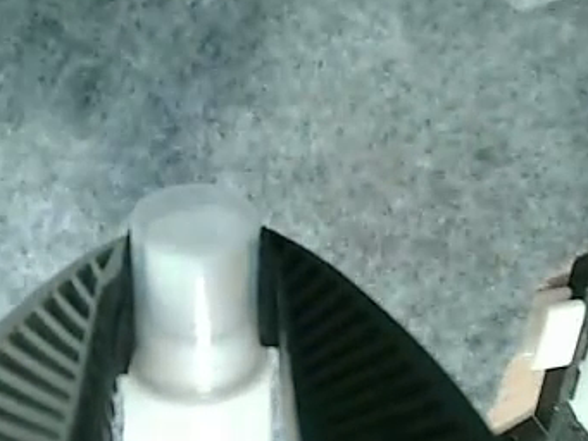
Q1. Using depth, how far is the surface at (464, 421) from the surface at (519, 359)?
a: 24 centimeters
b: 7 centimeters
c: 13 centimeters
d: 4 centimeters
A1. c

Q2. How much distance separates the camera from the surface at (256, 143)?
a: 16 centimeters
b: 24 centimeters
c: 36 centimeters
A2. a

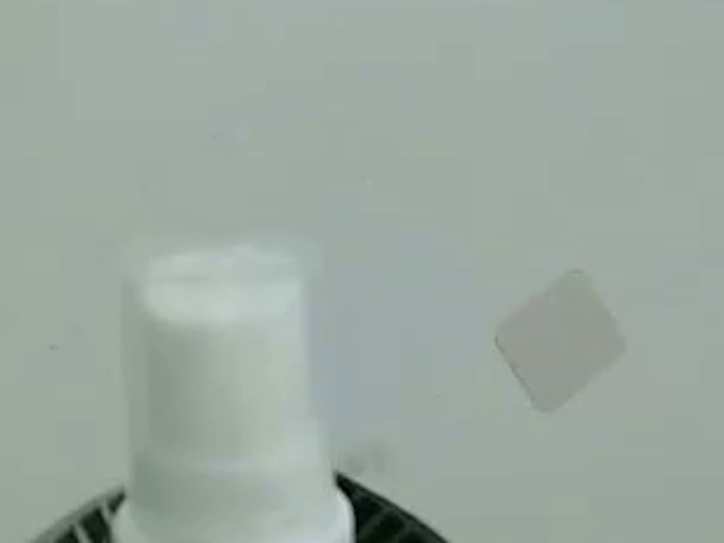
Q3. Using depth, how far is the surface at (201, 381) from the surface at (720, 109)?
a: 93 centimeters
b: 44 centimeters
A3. b

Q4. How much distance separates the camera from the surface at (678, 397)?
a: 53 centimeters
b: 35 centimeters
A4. a

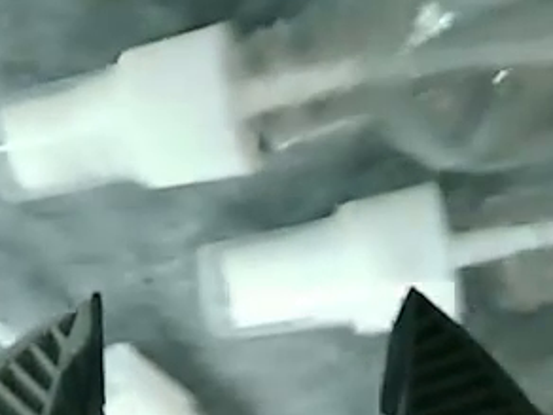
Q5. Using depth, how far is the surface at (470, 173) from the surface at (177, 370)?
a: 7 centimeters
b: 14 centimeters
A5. a

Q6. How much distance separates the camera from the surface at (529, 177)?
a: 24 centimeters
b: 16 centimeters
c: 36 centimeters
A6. b

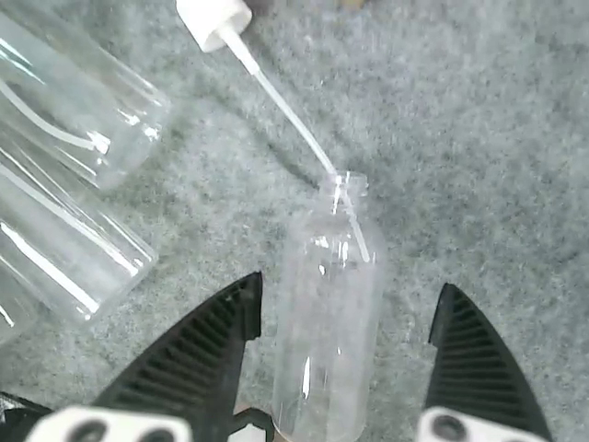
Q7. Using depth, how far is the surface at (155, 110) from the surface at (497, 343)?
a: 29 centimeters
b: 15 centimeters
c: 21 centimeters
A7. b

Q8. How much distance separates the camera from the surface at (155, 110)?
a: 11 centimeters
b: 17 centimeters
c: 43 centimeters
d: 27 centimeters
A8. b

